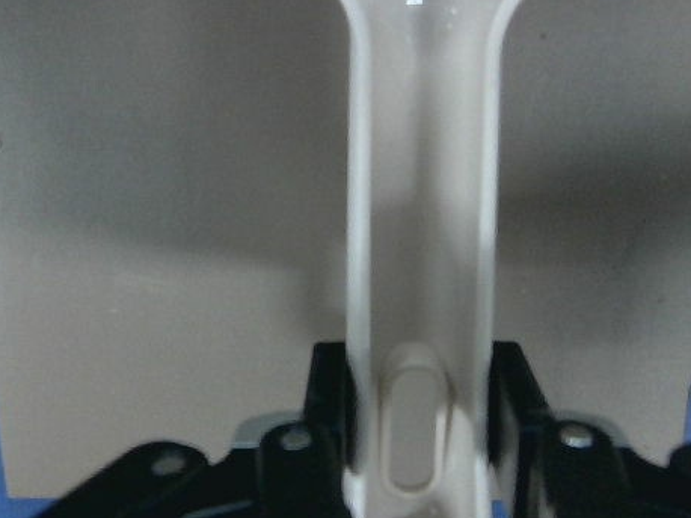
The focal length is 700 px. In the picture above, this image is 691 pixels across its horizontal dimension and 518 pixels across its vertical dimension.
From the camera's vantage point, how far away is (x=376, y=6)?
166mm

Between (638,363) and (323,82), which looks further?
(638,363)

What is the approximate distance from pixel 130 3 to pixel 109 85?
0.081 ft

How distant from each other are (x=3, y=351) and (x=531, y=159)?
7.04 inches

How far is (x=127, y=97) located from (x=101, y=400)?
3.89 inches

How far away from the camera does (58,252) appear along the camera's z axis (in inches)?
8.70

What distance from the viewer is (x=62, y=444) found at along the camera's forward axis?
0.777ft

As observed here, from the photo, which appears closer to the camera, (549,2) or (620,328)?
(549,2)

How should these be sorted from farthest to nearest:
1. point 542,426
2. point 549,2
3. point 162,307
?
point 162,307
point 549,2
point 542,426

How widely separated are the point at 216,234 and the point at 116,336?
1.85 inches

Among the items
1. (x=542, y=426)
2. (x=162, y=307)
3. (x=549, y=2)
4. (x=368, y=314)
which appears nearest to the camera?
(x=542, y=426)

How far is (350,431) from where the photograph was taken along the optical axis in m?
0.143

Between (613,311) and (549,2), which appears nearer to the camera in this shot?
(549,2)

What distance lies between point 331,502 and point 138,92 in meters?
0.155

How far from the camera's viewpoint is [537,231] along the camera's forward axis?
0.219 m

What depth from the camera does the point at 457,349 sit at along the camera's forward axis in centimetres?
16.5

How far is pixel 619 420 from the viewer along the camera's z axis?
23.4 cm

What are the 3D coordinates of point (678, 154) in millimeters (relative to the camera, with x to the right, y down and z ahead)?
(104, -32, 214)

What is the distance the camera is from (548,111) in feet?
0.691

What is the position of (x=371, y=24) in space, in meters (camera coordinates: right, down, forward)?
(0.006, -0.056, 0.166)

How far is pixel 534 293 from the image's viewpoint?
8.81 inches

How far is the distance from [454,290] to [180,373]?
0.350 ft

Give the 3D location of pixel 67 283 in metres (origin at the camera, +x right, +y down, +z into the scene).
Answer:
(-0.088, 0.008, 0.223)
